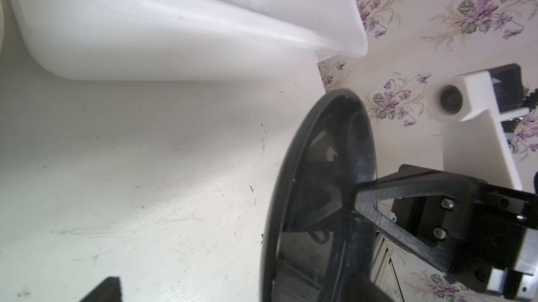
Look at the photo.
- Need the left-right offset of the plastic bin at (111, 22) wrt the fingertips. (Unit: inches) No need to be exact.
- Roughly 3 inches to the left.
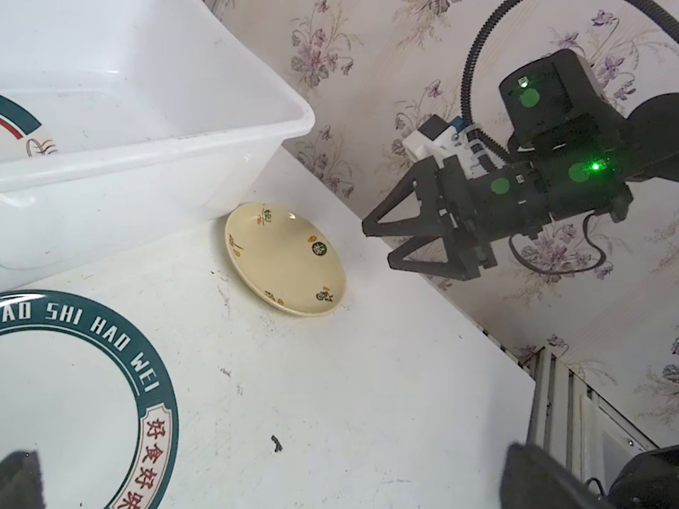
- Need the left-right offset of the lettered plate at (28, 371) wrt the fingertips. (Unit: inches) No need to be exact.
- Roughly 7 inches to the left.
